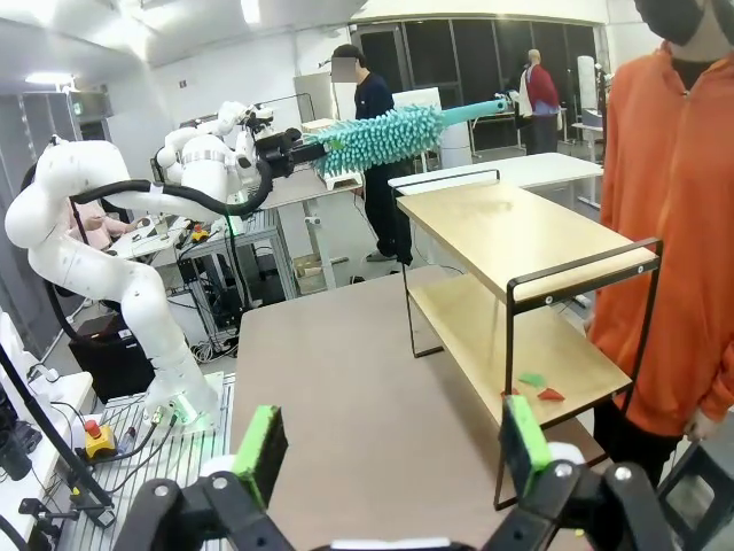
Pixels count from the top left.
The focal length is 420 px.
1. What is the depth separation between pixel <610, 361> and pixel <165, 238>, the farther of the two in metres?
Roughly 1.85m.
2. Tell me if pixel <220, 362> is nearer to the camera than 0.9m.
no
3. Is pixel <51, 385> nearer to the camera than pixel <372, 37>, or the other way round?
Pixel <51, 385> is closer.
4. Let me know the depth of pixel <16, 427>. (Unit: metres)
Around 0.82m.
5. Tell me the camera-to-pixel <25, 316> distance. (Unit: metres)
It's about 2.73m away.
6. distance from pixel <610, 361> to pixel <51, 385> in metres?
roughly 1.47m
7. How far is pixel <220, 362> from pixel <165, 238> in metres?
approx 0.82m
